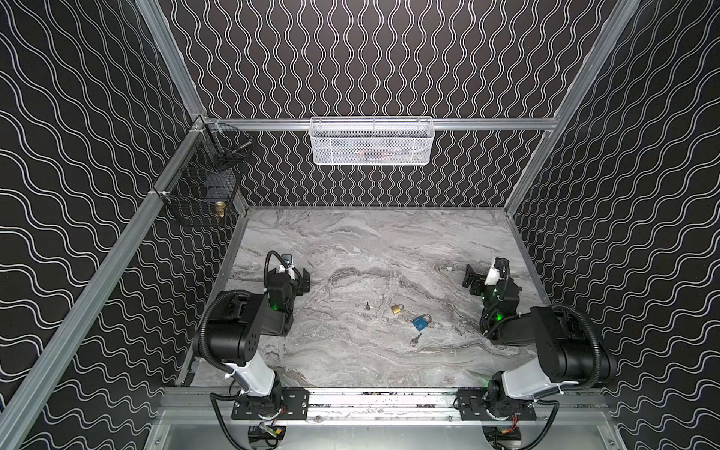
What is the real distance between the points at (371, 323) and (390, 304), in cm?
9.4
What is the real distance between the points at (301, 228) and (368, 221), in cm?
28.0
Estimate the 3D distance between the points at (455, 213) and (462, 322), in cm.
48.8
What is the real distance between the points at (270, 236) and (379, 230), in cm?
44.2
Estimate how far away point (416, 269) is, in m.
1.033
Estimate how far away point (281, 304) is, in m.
0.751
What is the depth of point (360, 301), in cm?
95.5
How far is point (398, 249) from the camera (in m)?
1.088
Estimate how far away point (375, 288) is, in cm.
98.3
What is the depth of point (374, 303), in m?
0.945
